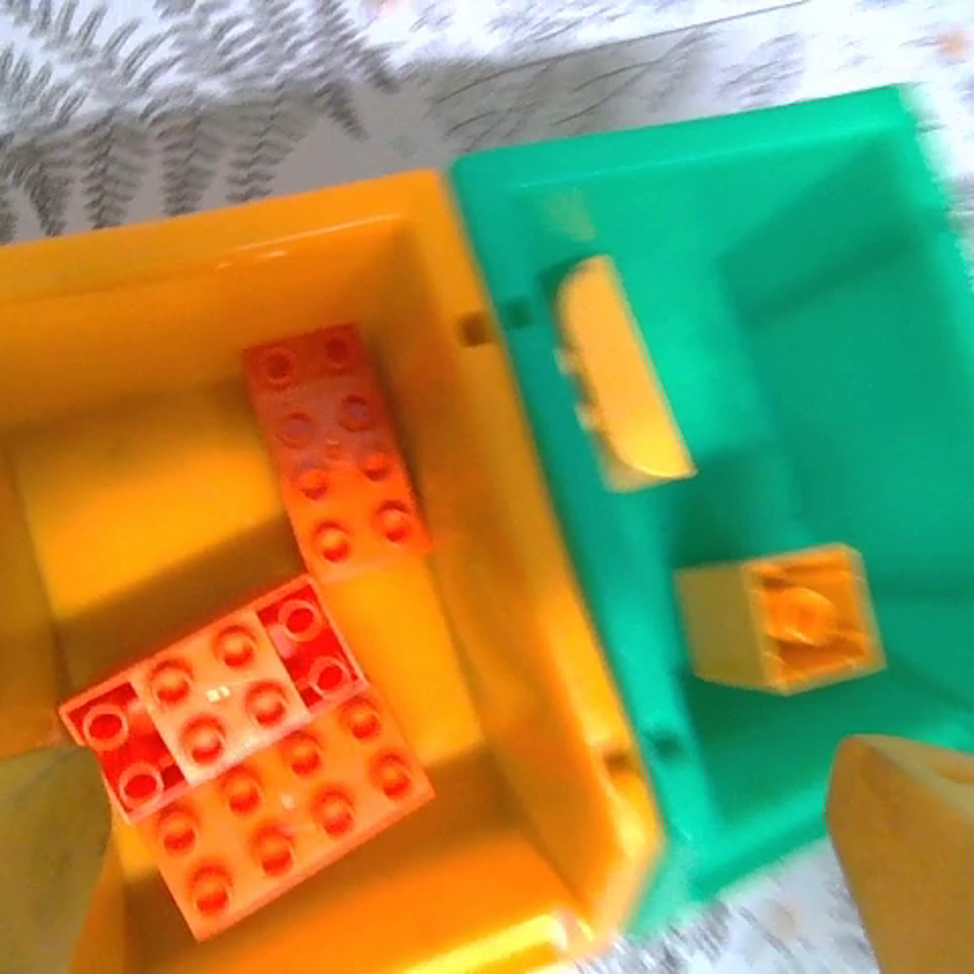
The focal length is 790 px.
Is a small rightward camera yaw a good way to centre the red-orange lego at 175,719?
no
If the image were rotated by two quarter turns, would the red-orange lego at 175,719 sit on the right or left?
right
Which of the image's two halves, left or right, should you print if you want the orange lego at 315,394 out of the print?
right
